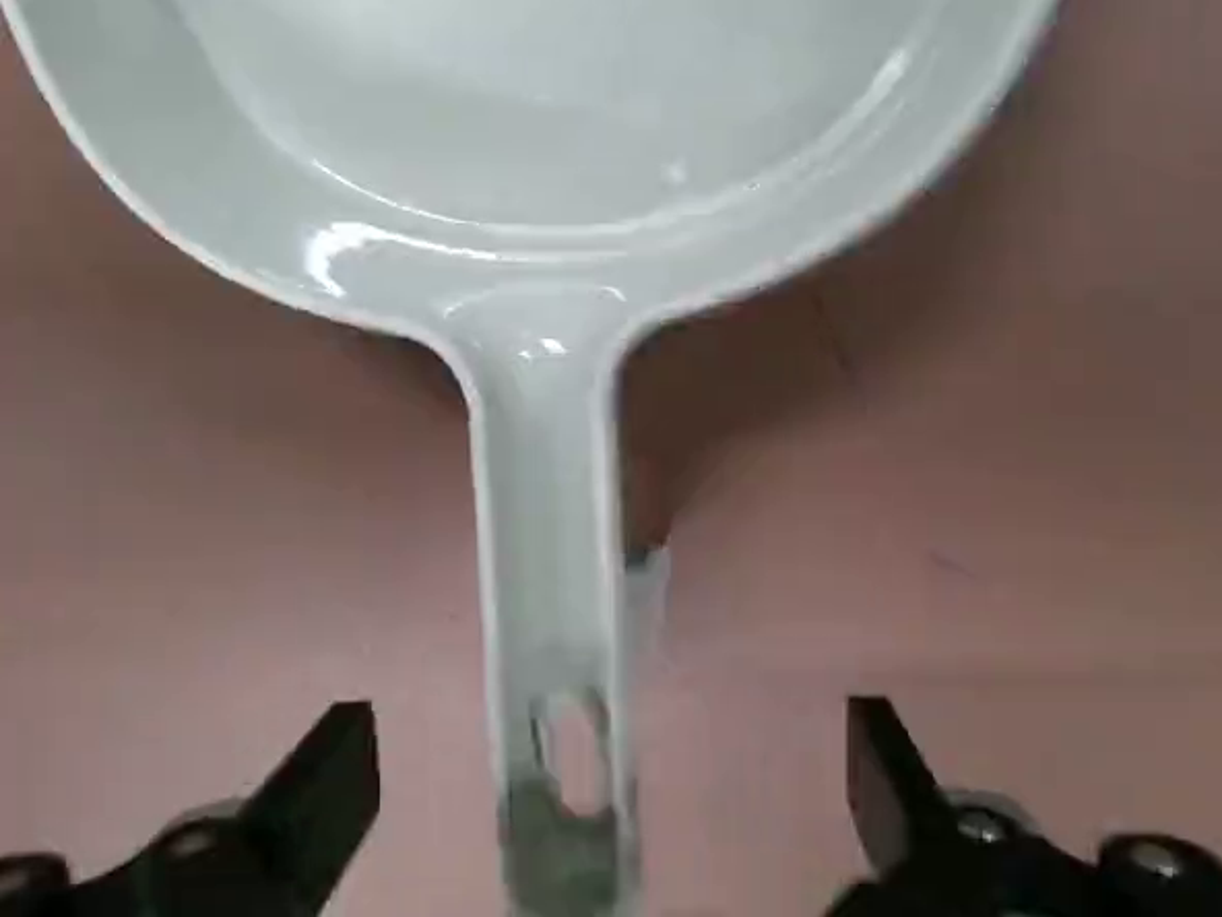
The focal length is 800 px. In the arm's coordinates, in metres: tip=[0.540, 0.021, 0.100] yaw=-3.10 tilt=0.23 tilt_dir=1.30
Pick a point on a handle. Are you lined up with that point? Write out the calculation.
Handle: pixel (539, 354)
Going straight down, the gripper lands at: (657, 502)
Offset right in the image ≈ -0.023 m
Offset up in the image ≈ 0.058 m
Image right, in the arm's axes = (cos(yaw), sin(yaw)) = (cos(-3.10), sin(-3.10)) = (-0.999, -0.042)
Image up, in the arm's axes = (-sin(yaw), cos(yaw)) = (0.042, -0.999)
Move = offset right * image right + offset up * image up = -0.023 * (-0.999, -0.042) + 0.058 * (0.042, -0.999) = (0.025, -0.057) m
Goal = tip + move = (0.540, 0.021) + (0.025, -0.057) = (0.565, -0.036) m
Length of the move = sqrt(0.025^2 + (-0.057)^2) = 0.062 m
Lined up (within 0.02 m)? 0.062 >= 0.02, so no
